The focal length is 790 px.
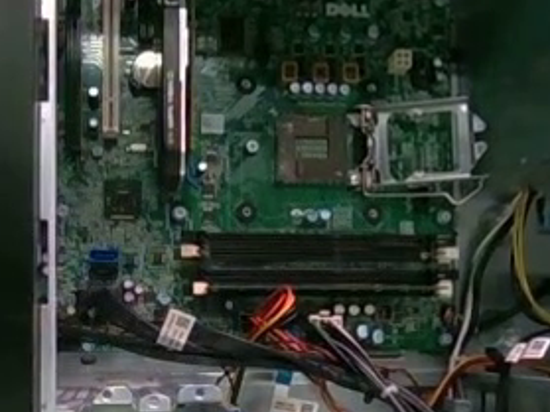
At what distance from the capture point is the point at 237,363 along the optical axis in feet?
1.243

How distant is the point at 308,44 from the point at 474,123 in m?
0.105

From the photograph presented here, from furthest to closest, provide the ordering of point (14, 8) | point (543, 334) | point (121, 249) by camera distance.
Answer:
point (121, 249) → point (543, 334) → point (14, 8)

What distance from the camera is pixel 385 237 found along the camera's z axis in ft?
1.530

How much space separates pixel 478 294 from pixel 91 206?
0.232 m

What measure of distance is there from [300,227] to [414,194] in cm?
6.9

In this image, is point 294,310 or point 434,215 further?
point 434,215

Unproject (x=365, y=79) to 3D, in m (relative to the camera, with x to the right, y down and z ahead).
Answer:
(0.052, -0.073, 0.484)

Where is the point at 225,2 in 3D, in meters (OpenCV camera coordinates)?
(-0.030, -0.116, 0.474)

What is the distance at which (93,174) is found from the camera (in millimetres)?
442

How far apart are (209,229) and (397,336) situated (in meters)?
0.126

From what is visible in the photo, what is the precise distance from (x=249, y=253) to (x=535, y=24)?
18.6cm

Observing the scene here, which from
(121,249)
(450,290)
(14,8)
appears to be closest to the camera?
(14,8)

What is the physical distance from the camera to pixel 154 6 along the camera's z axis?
0.460 meters

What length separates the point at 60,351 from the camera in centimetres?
42.3

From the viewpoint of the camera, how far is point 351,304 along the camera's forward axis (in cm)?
45.6

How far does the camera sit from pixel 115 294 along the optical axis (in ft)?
1.287

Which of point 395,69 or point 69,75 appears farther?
point 395,69

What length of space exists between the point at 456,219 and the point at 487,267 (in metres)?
0.034

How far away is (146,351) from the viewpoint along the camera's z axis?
14.79 inches

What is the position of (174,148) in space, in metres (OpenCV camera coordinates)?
(-0.049, -0.027, 0.385)

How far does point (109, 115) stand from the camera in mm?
438

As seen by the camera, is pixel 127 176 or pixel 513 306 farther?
pixel 513 306
